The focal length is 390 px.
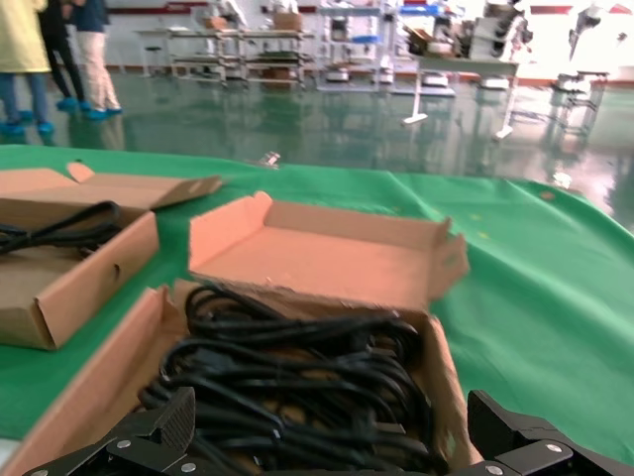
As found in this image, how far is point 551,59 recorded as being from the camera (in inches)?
168.80

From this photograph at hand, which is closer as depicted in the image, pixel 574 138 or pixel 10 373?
pixel 10 373

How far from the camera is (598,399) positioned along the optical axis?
0.29 m

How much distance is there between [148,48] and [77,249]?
597.5cm

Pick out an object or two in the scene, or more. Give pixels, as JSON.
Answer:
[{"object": "cords", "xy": [298, 368]}]

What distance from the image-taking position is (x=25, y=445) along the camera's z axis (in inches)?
8.22

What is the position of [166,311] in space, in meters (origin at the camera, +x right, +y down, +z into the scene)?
(-0.138, 0.065, 0.350)

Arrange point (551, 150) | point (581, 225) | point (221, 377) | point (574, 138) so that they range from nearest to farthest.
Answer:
1. point (221, 377)
2. point (581, 225)
3. point (551, 150)
4. point (574, 138)

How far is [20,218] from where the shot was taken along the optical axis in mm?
487

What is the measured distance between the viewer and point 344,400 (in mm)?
269

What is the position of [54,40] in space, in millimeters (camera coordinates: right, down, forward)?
(-2460, -1862, 3574)

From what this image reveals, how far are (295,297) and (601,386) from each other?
258 millimetres

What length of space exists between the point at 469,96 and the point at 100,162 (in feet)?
15.13

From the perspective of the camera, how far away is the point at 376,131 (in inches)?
135.59

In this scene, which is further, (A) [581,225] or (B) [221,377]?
(A) [581,225]

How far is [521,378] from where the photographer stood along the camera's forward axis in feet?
1.02

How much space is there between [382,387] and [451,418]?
0.161 ft

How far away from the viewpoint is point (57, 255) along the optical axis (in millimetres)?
458
